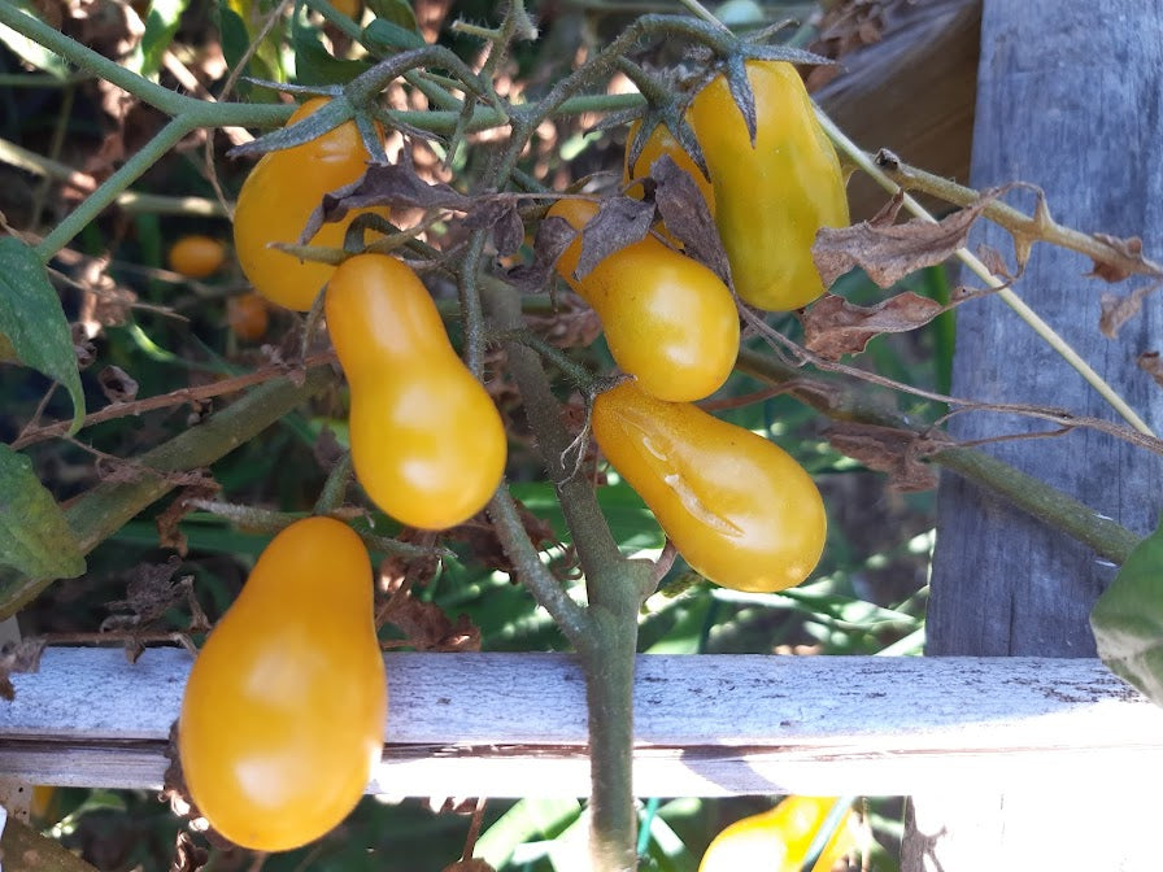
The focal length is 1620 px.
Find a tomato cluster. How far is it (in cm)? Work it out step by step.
Pixel: (697, 338)
Edge pixels: (701, 571), (748, 65)
Size in the image = √((748 − 701)² + (571 − 65)²) = 508 px
Real size ≈ 7.8 cm
Depth = focal length × real size ÷ size in the image = 1620 × 7.8 ÷ 508 = 24.9 cm
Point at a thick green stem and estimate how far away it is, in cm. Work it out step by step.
Pixel: (954, 458)
Edge pixels: (740, 353), (1133, 544)
Size in the image = √((1133 − 740)² + (544 − 353)²) = 437 px
Real size ≈ 8.1 cm
Depth = focal length × real size ÷ size in the image = 1620 × 8.1 ÷ 437 = 30.0 cm
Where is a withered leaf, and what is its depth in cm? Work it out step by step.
Pixel: (892, 245)
Edge pixels: (815, 262), (994, 196)
Size in the image = √((994 − 815)² + (262 − 196)²) = 191 px
Real size ≈ 2.9 cm
Depth = focal length × real size ÷ size in the image = 1620 × 2.9 ÷ 191 = 24.6 cm
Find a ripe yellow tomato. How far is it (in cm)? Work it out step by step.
Pixel: (287, 694)
Edge pixels: (253, 847), (329, 518)
Size in the image = √((329 − 253)² + (847 − 518)²) = 338 px
Real size ≈ 4.6 cm
Depth = focal length × real size ÷ size in the image = 1620 × 4.6 ÷ 338 = 22.0 cm
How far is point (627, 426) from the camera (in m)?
0.253
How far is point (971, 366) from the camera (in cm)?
33.0
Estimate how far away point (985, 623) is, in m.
0.310
